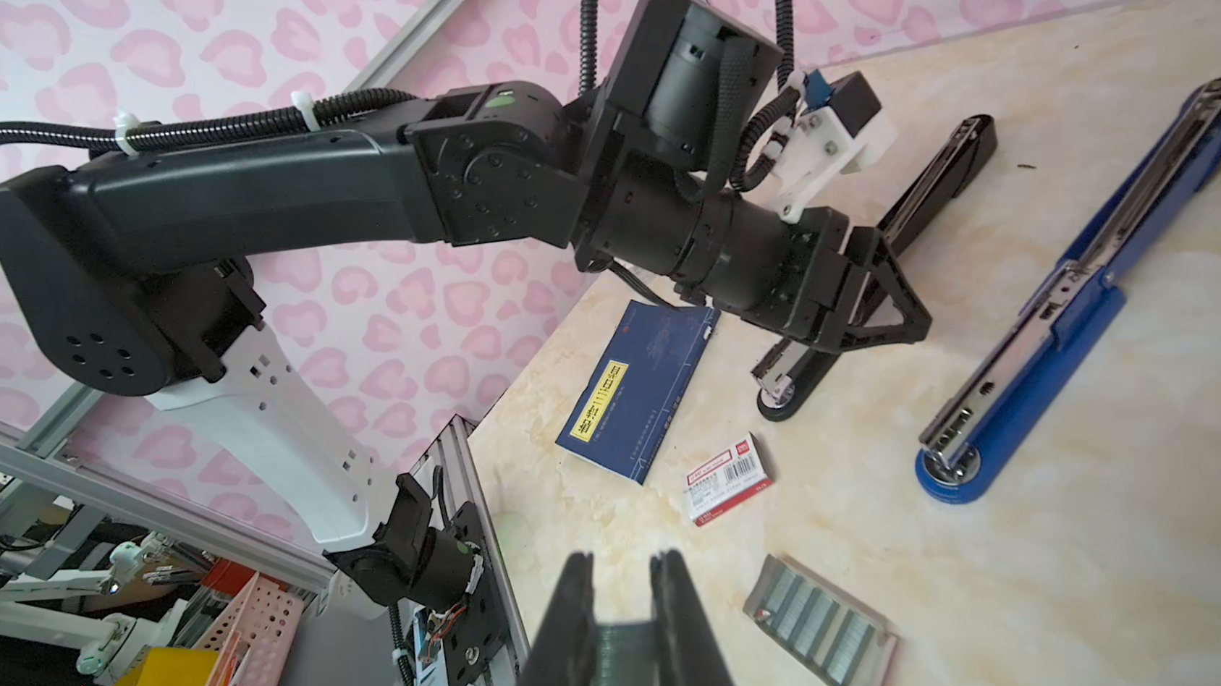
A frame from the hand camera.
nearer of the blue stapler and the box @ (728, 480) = The blue stapler.
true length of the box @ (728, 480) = 66 mm.
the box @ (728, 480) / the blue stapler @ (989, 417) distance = 172 mm.
